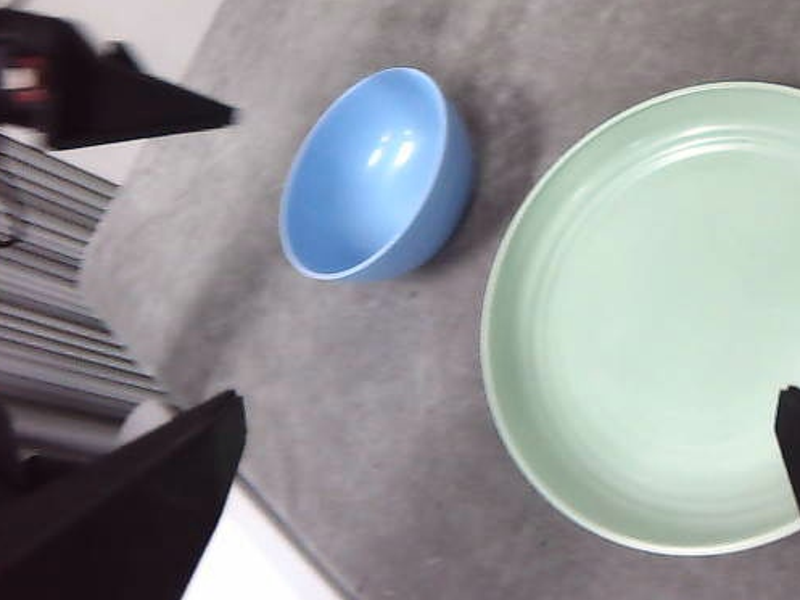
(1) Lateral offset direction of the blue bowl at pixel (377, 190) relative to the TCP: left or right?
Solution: Left, as far as I can tell.
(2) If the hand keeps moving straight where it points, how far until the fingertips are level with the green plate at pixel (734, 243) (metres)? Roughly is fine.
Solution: About 0.19 m along the axis.
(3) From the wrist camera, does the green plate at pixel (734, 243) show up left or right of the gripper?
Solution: Confirmed: right.
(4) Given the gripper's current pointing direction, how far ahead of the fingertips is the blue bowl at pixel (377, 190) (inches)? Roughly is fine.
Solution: I'd say 14 in.
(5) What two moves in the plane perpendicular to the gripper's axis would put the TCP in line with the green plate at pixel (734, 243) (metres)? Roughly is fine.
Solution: It's 0.10 m to the right and 0.05 m down in the gripper's frame.
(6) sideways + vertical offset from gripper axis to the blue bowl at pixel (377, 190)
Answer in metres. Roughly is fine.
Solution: To center the blue bowl at pixel (377, 190) on the tool axis, the gripper moves 0.09 m to the left and 0.07 m down.
